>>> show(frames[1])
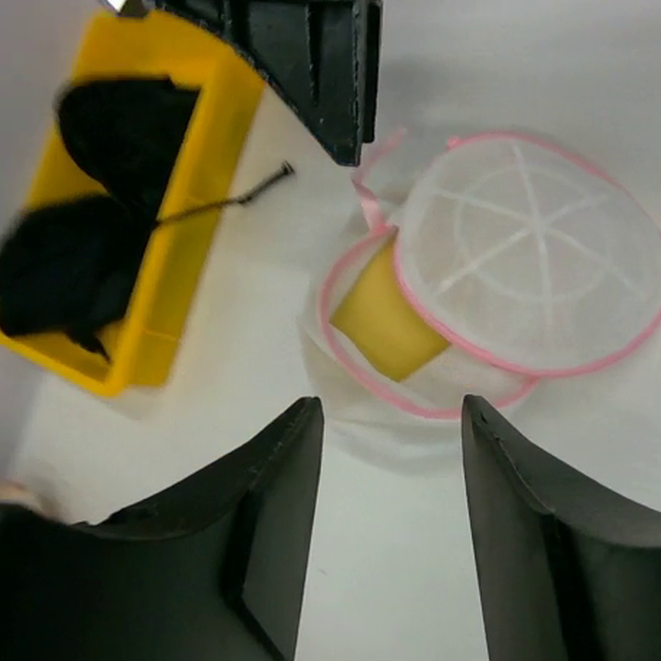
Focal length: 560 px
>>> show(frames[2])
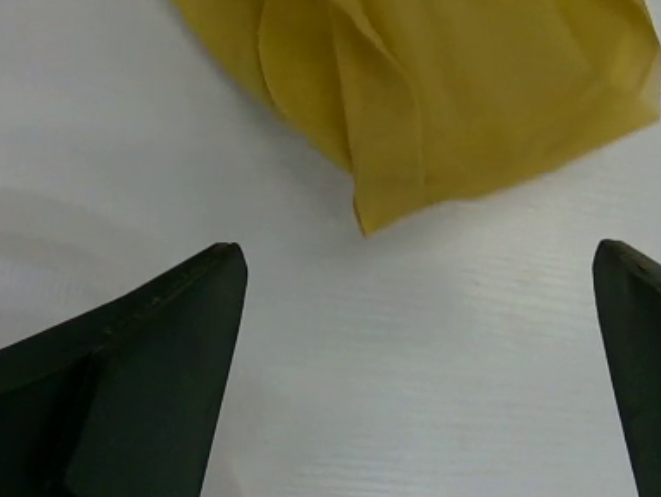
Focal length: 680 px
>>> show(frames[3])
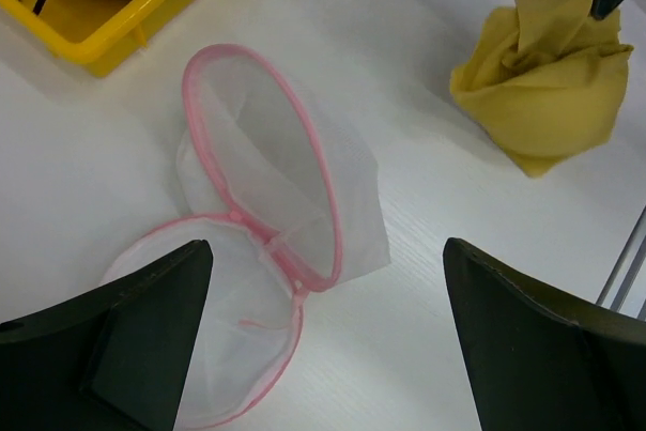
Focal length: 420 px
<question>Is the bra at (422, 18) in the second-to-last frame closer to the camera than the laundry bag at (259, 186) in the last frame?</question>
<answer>yes</answer>
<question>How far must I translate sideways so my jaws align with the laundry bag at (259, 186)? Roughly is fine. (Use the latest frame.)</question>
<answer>left 0.05 m</answer>
